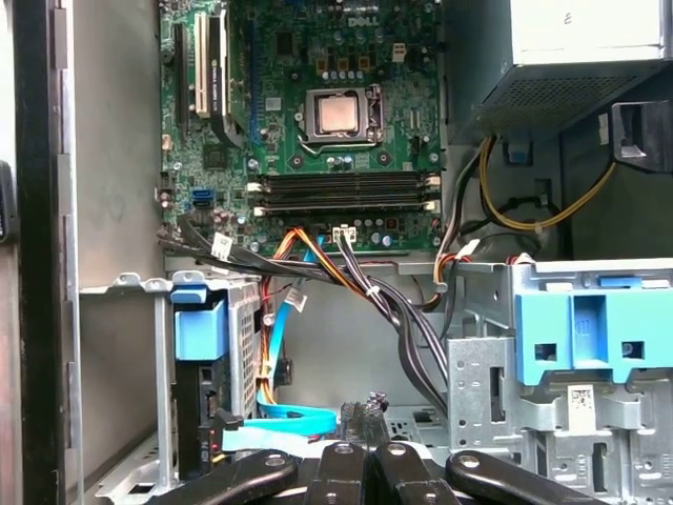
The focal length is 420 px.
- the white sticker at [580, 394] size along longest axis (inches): 1
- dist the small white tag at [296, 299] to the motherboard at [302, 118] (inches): 6
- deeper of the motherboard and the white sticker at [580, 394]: motherboard
